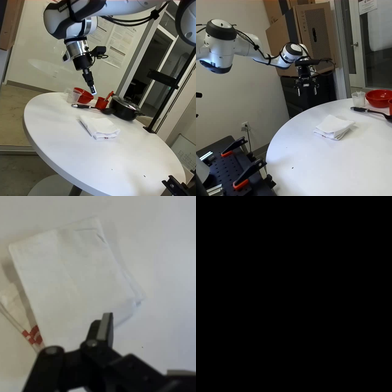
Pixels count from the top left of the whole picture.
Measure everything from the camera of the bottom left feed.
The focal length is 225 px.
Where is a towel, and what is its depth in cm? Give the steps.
Pixel: (76, 274)
Opposite edges: (29, 301), (124, 263)
Span in the image = √((124 - 29)² + (301 - 263)²) = 102 px
Physical span ≈ 16.4 cm
Distance from the camera = focal length · physical span / span in the image = 225 · 16.4 / 102 = 36.2 cm
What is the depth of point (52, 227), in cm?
39.8
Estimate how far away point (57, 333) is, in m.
0.328
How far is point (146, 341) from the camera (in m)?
0.348
